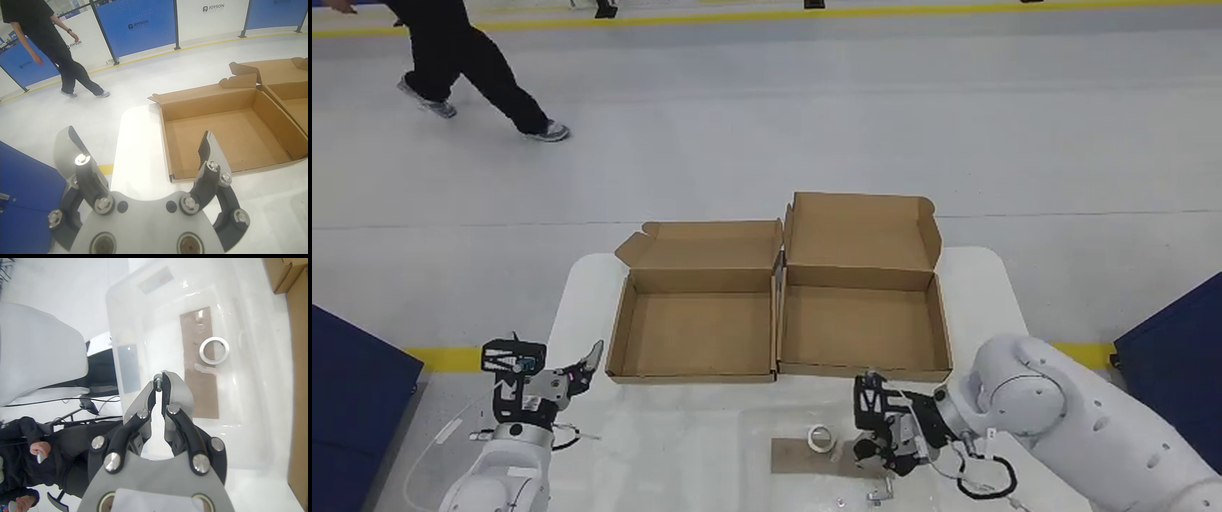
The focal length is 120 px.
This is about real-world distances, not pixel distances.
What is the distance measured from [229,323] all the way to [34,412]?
2.846m

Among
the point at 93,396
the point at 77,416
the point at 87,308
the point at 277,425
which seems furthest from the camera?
the point at 87,308

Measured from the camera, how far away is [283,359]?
180mm

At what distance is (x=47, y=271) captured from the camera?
5.668 ft

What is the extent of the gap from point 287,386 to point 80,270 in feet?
7.466

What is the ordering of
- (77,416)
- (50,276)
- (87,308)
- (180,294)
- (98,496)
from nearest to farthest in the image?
1. (98,496)
2. (180,294)
3. (77,416)
4. (87,308)
5. (50,276)

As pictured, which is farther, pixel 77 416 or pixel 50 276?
pixel 50 276

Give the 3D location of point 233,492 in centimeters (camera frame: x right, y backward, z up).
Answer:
(15.5, -22.4, -21.0)

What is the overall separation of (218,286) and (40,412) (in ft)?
8.665

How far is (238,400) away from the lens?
211 mm

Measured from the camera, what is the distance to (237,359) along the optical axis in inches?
8.20

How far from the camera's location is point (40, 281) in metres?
1.819

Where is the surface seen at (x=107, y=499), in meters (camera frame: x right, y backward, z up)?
(-0.019, -0.049, -0.048)

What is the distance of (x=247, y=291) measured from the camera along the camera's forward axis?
0.193 m

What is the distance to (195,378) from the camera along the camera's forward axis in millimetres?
241

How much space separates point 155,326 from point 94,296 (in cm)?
158.1

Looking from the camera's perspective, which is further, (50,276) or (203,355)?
(50,276)

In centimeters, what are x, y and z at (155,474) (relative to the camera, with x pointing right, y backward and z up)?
(0.1, -5.6, -4.2)

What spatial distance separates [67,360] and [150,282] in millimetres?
261

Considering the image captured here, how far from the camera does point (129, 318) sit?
0.859 ft

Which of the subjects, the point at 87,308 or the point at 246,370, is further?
the point at 87,308

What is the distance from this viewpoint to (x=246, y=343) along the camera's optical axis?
20.1 cm

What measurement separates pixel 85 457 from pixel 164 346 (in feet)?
3.305
